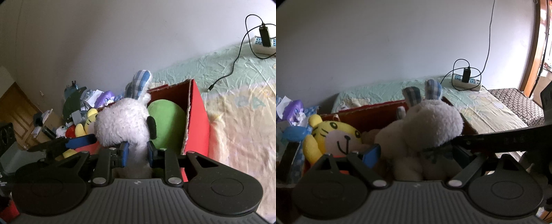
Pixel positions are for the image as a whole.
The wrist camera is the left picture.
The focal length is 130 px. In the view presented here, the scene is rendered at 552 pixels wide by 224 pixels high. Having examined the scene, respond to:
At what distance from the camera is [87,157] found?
0.267ft

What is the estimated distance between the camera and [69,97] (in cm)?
77.4

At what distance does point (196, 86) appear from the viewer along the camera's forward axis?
7.82 inches

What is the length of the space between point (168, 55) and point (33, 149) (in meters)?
0.61

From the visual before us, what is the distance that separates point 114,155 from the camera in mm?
93

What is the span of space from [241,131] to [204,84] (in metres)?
0.20

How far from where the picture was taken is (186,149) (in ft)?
0.40

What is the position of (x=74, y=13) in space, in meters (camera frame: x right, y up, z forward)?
(-0.362, 0.559, 0.498)

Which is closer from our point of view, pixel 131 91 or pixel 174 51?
pixel 131 91

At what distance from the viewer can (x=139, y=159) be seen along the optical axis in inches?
4.75

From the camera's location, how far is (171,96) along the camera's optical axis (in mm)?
236

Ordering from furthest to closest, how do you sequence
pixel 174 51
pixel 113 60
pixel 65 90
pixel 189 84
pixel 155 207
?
pixel 65 90 → pixel 113 60 → pixel 174 51 → pixel 189 84 → pixel 155 207

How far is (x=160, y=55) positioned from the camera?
0.57m

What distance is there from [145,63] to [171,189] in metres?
0.65

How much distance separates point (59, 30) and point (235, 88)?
3.224 feet

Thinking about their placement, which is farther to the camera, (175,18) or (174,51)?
(174,51)

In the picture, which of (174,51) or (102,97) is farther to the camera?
(102,97)

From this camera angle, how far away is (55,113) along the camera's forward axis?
1.12 m

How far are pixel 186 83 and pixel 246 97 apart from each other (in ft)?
0.60

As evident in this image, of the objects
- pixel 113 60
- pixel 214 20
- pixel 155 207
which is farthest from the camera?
pixel 113 60

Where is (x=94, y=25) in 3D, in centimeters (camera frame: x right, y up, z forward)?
(-23.4, 46.2, 54.0)

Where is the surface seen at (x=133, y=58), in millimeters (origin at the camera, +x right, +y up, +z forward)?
(-25, 283, 633)

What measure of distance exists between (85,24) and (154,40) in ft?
1.30
